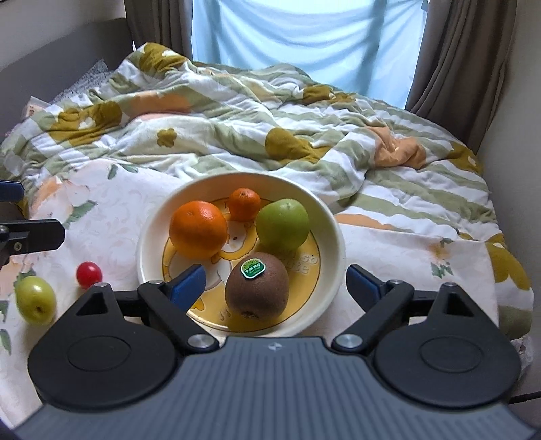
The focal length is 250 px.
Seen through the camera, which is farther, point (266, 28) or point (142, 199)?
point (266, 28)

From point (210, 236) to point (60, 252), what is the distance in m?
0.209

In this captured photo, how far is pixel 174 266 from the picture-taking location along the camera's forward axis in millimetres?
227

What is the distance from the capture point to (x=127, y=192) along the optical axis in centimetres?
29.8

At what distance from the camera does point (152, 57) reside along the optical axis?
0.829 m

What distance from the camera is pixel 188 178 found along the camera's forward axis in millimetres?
580

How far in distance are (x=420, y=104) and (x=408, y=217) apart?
0.839 m

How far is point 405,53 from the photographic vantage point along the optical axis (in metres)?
0.985

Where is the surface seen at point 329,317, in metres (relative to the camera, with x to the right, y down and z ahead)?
(0.050, 0.099, 0.209)

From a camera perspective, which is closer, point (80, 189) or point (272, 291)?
point (272, 291)

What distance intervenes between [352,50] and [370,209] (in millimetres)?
989

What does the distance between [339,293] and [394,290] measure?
0.498 ft

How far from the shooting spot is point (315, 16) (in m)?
0.996

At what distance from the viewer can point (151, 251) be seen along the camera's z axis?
217mm

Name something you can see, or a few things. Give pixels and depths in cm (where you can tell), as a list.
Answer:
- small red fruit (89,274): 19.3 cm
- small green fruit (34,300)
- cream bowl (325,210): 25.1 cm
- kiwi (257,291): 17.8 cm
- green apple (282,224): 22.3 cm

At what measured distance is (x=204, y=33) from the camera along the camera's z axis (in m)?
1.195

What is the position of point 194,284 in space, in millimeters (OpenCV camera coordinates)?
(-37, 36, 110)
